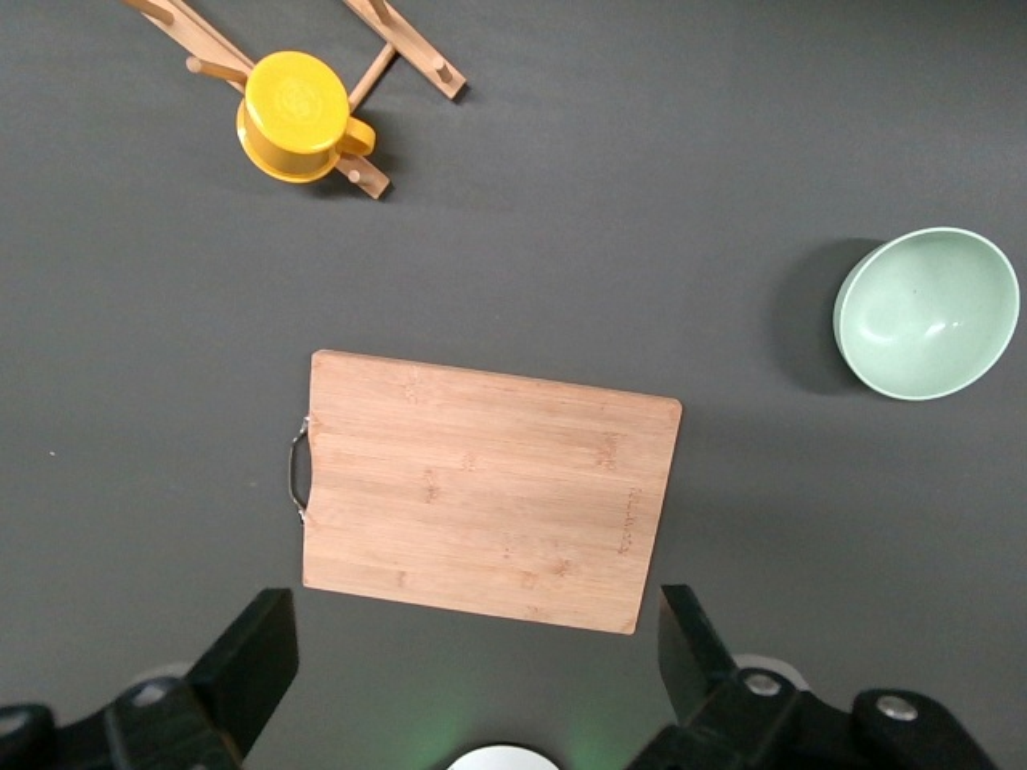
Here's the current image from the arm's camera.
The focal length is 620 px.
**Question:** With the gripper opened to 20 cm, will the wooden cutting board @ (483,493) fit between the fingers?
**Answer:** No

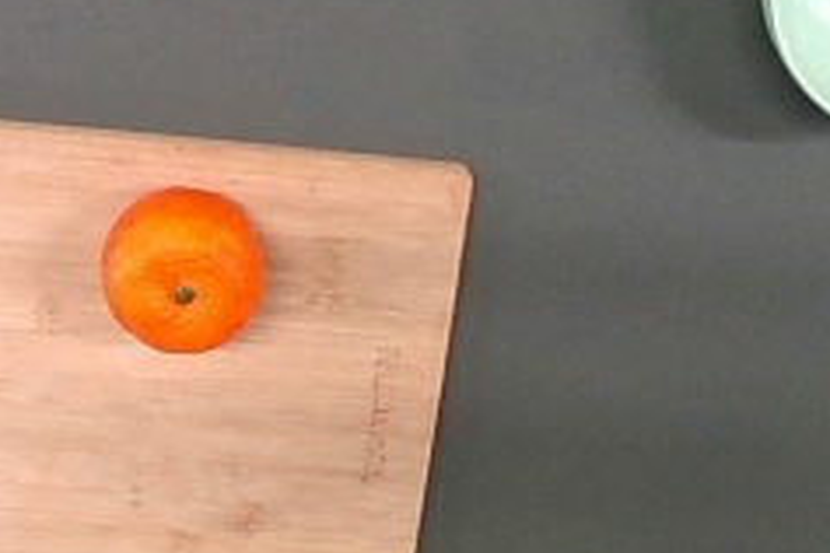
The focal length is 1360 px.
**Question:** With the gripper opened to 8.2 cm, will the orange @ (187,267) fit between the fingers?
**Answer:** Yes

